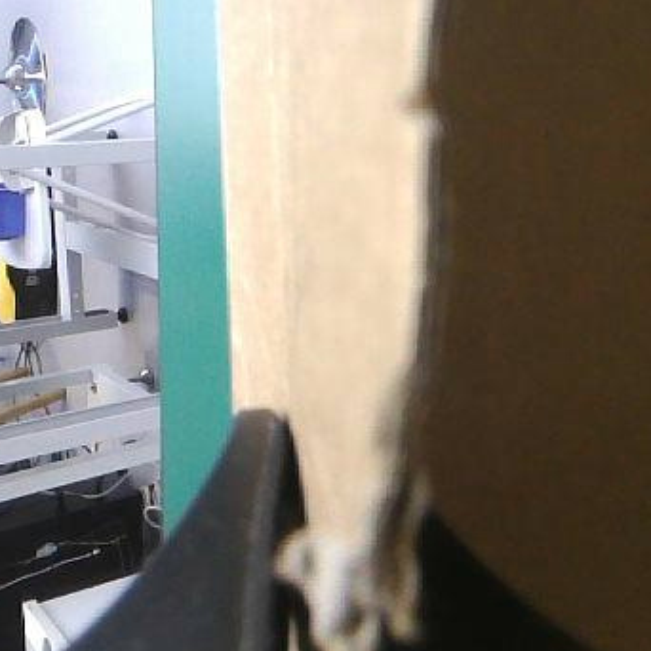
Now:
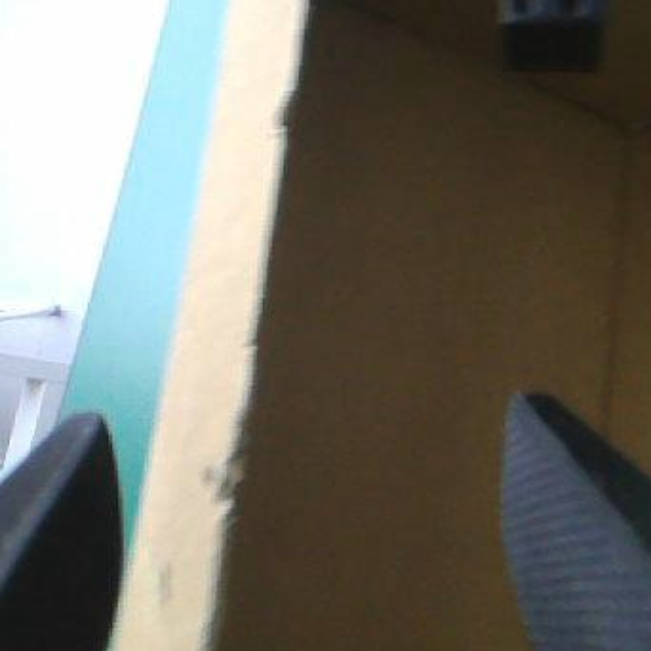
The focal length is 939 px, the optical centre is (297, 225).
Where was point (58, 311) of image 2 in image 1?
hidden
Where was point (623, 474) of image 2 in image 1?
on the gripper
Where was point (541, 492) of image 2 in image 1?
on the gripper
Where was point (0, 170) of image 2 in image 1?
out of view
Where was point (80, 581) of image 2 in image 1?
on the gripper
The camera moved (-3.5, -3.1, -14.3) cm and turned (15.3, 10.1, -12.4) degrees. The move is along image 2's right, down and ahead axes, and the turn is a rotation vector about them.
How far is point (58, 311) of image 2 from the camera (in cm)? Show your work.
Same point in image 1: hidden, so can't triangulate
Depth ≈ 285.6 cm
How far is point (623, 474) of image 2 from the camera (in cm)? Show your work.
Same point in image 1: it moves with the camera, so can't triangulate
Depth ≈ 9.5 cm
